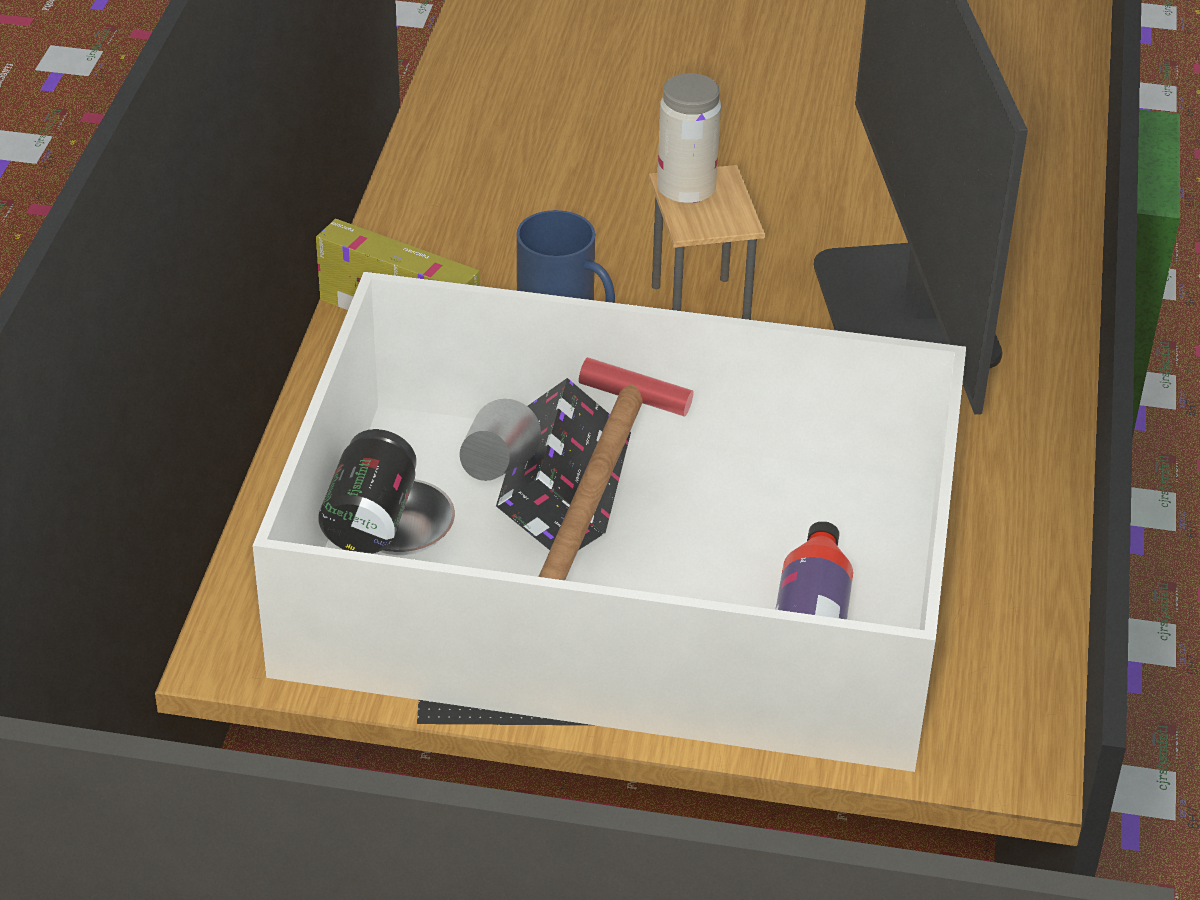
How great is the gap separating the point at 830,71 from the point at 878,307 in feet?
1.576

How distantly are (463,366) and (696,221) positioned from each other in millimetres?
292

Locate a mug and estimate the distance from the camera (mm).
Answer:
(559, 256), 2587 mm

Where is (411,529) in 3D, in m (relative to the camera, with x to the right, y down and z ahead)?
(-0.185, 0.078, 2.429)

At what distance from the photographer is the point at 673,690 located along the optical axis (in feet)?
7.226

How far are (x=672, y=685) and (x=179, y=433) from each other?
1.050 meters

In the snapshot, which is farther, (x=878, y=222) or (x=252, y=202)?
(x=252, y=202)

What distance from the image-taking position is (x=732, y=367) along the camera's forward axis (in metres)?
2.454

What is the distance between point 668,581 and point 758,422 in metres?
0.211

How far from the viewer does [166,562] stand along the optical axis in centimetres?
305.9

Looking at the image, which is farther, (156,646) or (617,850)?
(156,646)

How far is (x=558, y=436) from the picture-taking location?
2.391 meters

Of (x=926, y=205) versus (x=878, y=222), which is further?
(x=878, y=222)

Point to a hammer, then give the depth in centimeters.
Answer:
[608,449], 237.1 centimeters

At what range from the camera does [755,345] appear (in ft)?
7.972

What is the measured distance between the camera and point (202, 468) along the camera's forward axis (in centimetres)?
316.5

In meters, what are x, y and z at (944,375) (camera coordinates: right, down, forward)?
(0.336, -0.073, 2.413)

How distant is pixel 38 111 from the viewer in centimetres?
459.2

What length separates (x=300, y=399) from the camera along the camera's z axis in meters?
2.582
